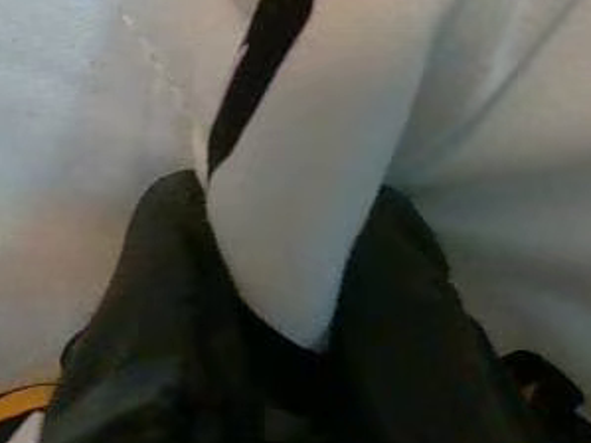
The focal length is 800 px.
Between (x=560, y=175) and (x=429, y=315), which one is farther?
(x=560, y=175)

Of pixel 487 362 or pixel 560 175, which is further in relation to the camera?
pixel 560 175

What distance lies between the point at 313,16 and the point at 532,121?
0.099 feet

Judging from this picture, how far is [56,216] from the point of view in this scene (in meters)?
0.096

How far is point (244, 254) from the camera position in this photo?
6.5 centimetres

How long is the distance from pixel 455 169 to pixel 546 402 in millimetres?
31

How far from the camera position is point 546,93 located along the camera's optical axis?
0.079 metres

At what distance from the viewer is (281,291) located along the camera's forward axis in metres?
0.064

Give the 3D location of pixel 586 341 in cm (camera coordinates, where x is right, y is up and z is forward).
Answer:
(3.1, -1.3, 9.2)

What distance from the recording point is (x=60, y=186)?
94 mm

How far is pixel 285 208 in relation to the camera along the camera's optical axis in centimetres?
6.3

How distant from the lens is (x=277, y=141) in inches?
2.45

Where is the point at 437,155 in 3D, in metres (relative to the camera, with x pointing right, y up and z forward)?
(0.014, 0.007, 0.082)

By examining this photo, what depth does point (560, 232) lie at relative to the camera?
3.42 inches

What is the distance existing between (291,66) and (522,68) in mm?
27

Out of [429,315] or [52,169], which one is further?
[52,169]

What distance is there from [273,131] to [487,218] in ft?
0.113

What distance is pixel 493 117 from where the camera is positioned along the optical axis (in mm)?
80

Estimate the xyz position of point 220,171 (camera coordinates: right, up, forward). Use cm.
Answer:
(-0.6, 0.4, 6.6)

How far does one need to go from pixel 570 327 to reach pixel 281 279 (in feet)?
0.138
